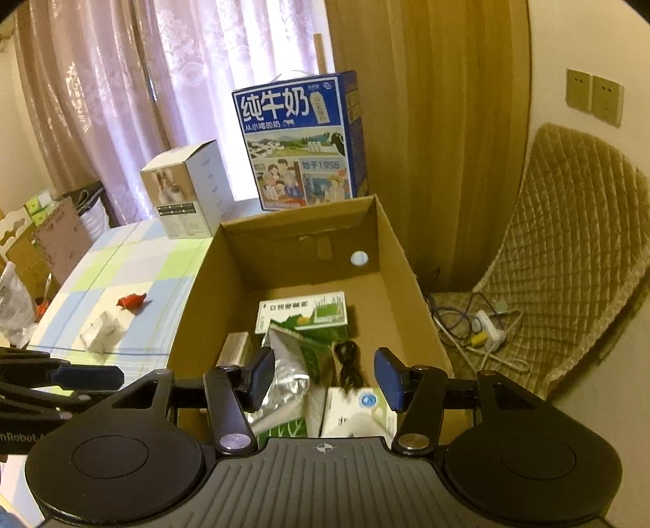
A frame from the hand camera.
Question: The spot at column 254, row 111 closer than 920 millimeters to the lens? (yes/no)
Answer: yes

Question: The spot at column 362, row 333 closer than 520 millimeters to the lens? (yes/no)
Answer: yes

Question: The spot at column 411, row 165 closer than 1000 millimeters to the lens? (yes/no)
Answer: yes

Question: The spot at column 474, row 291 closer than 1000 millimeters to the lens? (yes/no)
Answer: yes

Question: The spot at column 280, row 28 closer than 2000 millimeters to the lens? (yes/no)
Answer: yes

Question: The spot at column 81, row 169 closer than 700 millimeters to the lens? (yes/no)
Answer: no

